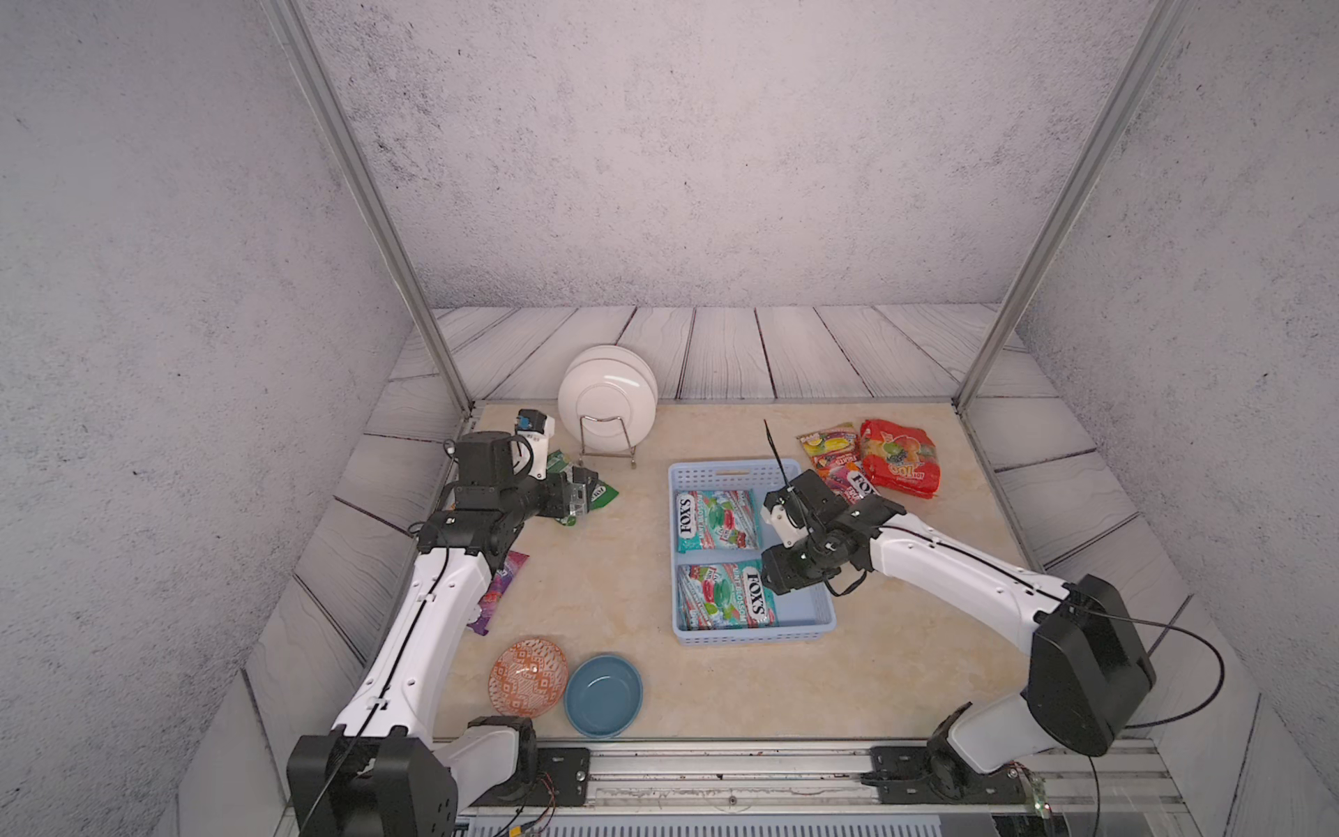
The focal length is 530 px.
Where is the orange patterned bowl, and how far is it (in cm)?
(528, 676), 83.3 cm
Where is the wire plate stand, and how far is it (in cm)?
(632, 453), 110.8 cm
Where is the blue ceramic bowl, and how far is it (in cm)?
(604, 695), 81.3 cm
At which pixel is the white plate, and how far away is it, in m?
(609, 393), 1.034 m
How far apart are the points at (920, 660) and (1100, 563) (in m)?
0.34
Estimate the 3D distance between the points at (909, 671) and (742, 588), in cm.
29.2
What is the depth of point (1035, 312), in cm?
101.6
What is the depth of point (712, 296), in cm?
105.5
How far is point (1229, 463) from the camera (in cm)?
65.8
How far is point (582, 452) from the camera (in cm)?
111.0
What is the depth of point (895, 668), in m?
0.85
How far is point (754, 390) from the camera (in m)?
1.25
